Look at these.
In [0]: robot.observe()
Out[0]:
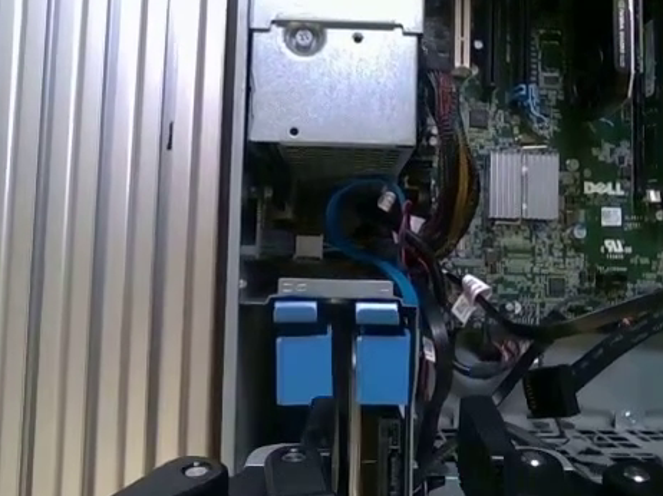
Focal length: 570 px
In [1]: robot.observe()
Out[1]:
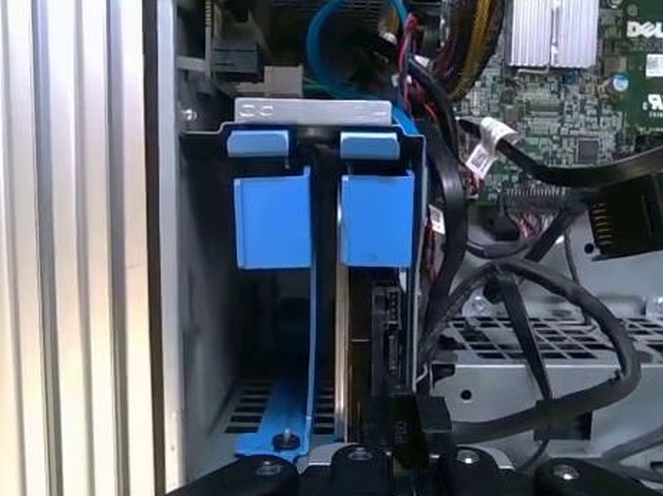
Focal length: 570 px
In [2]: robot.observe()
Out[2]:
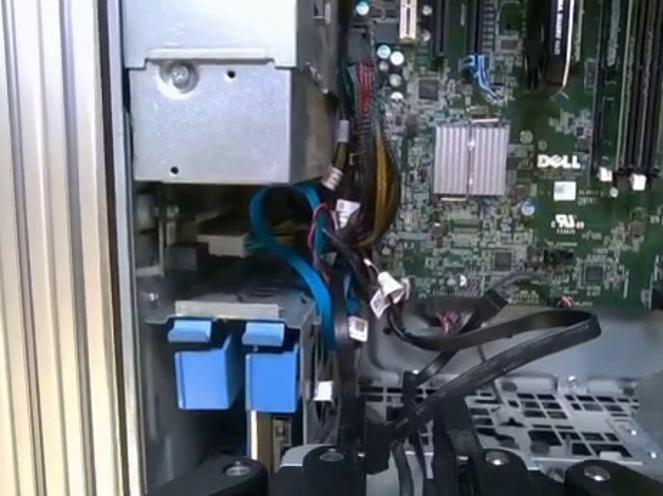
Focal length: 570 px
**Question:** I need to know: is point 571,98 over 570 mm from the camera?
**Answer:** no

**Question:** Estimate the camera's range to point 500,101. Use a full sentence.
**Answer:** Along the camera's viewing axis, point 500,101 is 339 mm out.

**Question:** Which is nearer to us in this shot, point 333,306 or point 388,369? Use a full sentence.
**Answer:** Between point 333,306 and point 388,369, the lens is nearest to point 333,306.

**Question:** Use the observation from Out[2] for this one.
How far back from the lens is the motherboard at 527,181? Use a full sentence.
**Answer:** Seen from the camera, the motherboard at 527,181 lies at a depth of 346 mm.

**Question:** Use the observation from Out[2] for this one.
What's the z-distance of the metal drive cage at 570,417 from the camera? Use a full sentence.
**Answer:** The metal drive cage at 570,417 appears at a camera distance of 338 mm.

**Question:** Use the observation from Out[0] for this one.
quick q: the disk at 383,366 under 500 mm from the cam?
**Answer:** yes

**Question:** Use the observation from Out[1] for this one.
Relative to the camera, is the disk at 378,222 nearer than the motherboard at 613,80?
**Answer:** yes

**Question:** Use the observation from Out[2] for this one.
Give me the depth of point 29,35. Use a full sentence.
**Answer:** In camera coordinates, point 29,35 has a depth of 385 mm.

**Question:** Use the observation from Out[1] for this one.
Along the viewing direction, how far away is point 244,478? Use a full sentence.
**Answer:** The estimated depth of point 244,478 from the camera is 109 mm.

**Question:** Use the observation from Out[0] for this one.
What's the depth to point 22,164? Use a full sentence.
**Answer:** The distance from the camera to point 22,164 is 375 mm.

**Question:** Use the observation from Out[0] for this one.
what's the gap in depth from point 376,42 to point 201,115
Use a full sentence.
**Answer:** The depth of point 201,115 exceeds that of point 376,42 by 166 mm.

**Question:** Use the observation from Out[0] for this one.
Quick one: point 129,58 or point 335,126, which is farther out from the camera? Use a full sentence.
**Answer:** Measured from the camera, the farther of point 335,126 and point 129,58 is point 129,58.

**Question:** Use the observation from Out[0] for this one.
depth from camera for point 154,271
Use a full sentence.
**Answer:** Along the camera's viewing axis, point 154,271 is 373 mm out.

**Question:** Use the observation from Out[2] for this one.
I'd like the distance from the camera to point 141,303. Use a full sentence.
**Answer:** Relative to the camera, point 141,303 sits at a depth of 239 mm.

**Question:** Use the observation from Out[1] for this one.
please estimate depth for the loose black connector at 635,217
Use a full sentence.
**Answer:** The loose black connector at 635,217 is at a depth of 100 mm.

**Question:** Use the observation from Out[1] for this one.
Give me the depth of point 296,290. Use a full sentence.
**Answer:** Point 296,290 is at a depth of 315 mm.

